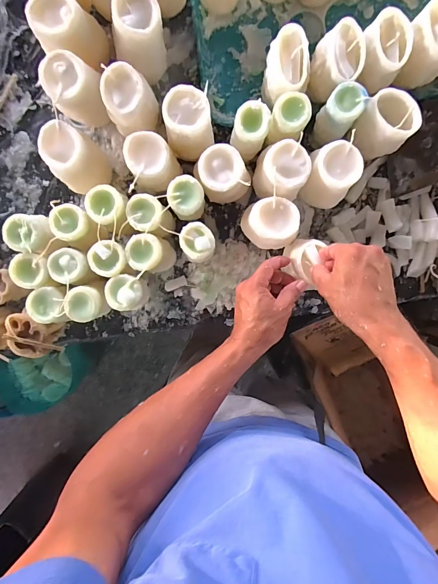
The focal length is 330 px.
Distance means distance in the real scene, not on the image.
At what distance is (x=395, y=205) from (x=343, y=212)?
0.089 metres

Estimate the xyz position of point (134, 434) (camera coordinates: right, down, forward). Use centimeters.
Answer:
(-8.5, 14.4, 33.4)

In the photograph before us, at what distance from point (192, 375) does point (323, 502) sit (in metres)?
0.192

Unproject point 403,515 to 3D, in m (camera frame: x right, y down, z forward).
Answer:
(0.159, 0.192, 0.285)

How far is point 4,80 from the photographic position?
1.739ft

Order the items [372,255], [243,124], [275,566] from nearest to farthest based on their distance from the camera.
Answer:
[275,566]
[372,255]
[243,124]

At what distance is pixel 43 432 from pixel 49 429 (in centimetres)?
2.2

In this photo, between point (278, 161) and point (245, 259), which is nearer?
point (278, 161)

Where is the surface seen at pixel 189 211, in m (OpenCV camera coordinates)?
(-0.041, -0.112, 0.458)

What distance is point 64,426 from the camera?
132.8 centimetres

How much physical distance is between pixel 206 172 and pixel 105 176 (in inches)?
7.03

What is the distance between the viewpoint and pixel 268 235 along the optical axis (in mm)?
472

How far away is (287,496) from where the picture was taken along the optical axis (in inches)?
9.65

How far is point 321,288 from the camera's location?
41.2cm

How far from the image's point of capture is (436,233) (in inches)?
20.59

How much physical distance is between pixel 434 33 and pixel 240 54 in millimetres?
269

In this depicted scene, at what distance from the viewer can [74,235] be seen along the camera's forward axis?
0.459 meters

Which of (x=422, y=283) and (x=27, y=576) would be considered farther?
(x=422, y=283)

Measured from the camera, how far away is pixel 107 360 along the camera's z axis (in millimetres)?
1236

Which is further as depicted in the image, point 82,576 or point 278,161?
point 278,161

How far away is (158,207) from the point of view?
1.497 feet

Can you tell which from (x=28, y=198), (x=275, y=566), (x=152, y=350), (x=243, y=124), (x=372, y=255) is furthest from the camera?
(x=152, y=350)

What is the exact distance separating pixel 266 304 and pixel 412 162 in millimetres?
345
